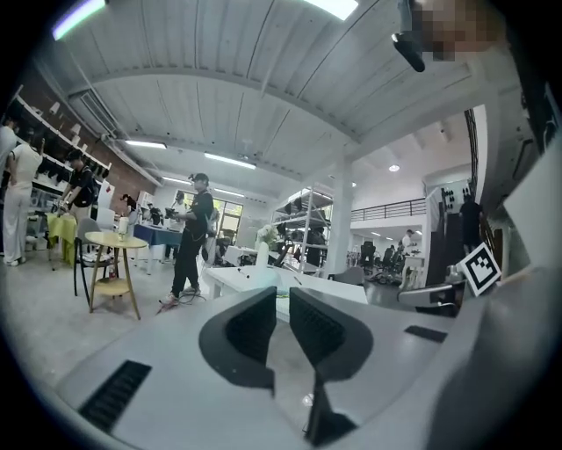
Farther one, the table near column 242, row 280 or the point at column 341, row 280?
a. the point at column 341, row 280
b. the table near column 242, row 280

a

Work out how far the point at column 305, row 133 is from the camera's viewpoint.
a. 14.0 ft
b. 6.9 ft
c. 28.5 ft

b

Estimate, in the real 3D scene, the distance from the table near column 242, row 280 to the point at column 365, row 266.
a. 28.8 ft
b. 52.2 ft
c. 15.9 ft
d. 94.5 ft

c

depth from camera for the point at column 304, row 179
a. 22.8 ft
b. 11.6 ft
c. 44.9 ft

b

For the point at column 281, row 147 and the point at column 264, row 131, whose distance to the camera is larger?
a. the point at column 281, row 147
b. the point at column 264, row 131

a

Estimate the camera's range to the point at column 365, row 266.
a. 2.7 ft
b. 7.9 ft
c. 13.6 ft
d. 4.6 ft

c

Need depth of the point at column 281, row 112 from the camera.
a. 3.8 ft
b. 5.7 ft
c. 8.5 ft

b

